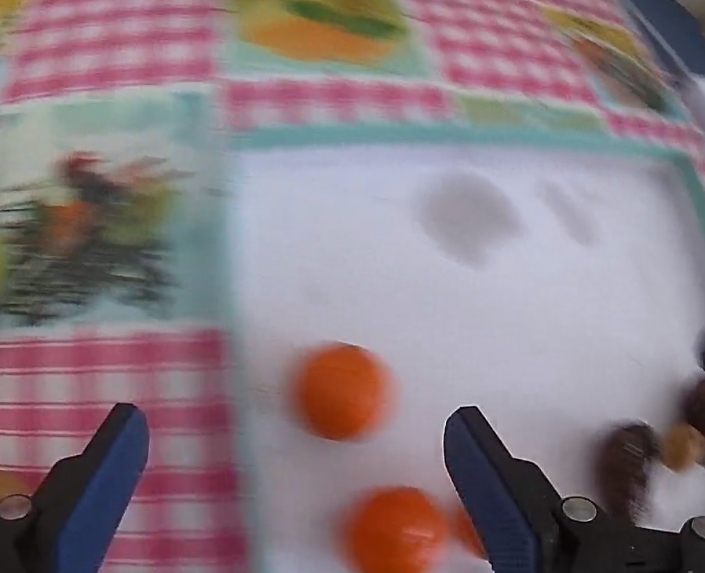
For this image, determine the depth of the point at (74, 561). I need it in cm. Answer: Somewhere near 6.2 centimeters.
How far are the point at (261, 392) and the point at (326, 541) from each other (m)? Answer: Looks like 0.066 meters.
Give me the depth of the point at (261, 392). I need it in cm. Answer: It's roughly 18.5 centimeters from the lens.
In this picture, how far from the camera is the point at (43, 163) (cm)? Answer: Approximately 19.3 centimeters.
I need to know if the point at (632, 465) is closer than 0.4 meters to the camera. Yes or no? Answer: Yes
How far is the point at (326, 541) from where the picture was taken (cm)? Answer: The point at (326, 541) sits about 17.2 centimeters away.
